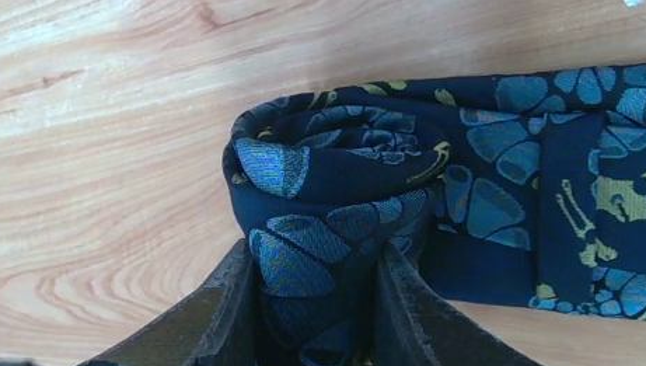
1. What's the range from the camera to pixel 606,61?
That's 14.5 centimeters.
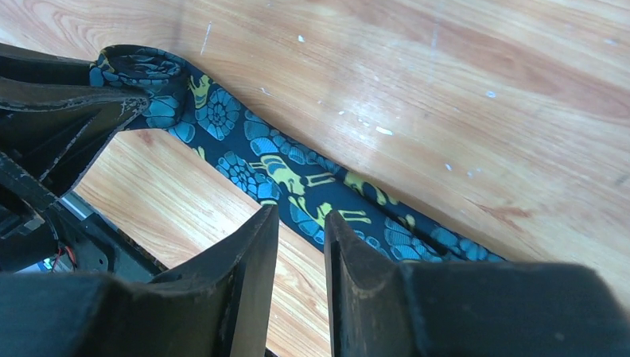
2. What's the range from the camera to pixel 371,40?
That's 17.5 centimeters.
